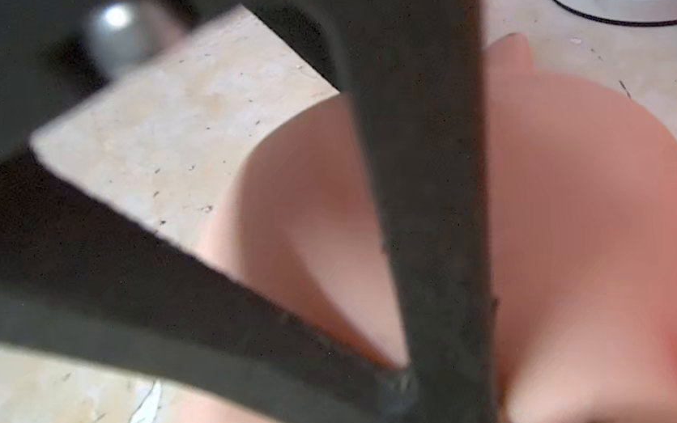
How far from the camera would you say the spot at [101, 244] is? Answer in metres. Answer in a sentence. The distance from the camera to the spot at [101, 244] comes out to 0.058 metres.
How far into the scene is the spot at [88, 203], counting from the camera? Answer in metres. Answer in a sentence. The spot at [88, 203] is at a depth of 0.060 metres.
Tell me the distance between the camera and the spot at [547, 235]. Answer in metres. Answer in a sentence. In this image, the depth of the spot at [547, 235] is roughly 0.076 metres.
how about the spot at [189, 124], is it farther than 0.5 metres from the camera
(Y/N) N
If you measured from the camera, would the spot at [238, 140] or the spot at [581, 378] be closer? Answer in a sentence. Comparing how far the spot at [238, 140] and the spot at [581, 378] are from the camera, the nearer is the spot at [581, 378].
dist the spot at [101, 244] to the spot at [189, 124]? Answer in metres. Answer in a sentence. The actual distance between the spot at [101, 244] and the spot at [189, 124] is close to 0.250 metres.
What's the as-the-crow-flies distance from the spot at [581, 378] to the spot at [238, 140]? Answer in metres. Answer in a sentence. Taking depth into account, the spot at [581, 378] and the spot at [238, 140] are 0.235 metres apart.
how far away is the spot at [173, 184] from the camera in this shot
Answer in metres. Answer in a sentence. The camera depth at the spot at [173, 184] is 0.267 metres.
